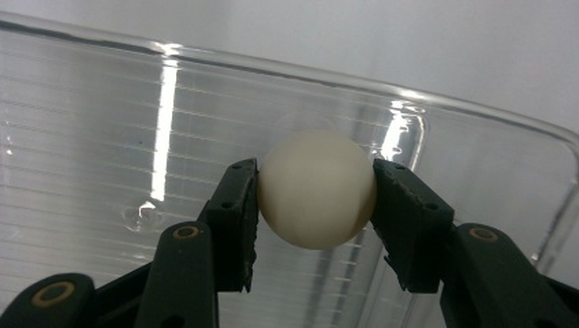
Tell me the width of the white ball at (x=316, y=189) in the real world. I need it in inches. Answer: 1.4 inches
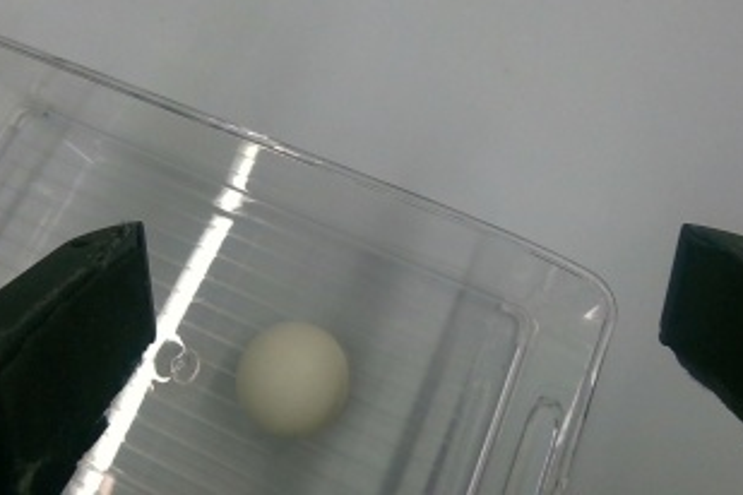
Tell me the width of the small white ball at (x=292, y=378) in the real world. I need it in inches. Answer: 1.7 inches
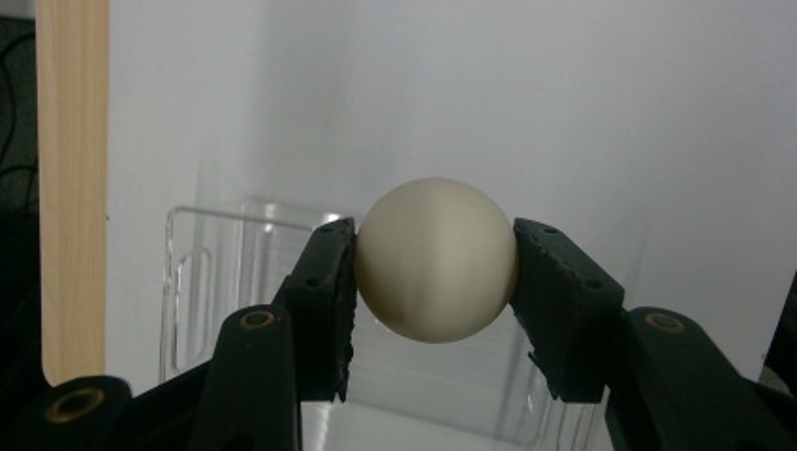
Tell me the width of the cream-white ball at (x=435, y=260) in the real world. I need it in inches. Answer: 1.3 inches
